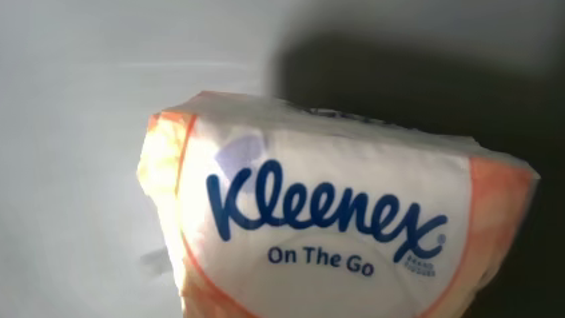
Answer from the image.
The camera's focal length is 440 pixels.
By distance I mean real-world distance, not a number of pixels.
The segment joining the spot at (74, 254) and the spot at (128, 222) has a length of 0.8 inches.
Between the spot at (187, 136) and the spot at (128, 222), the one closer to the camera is the spot at (187, 136).
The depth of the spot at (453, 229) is 2.2 inches.
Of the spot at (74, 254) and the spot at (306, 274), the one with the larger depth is the spot at (74, 254).
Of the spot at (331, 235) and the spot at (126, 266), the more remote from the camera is the spot at (126, 266).
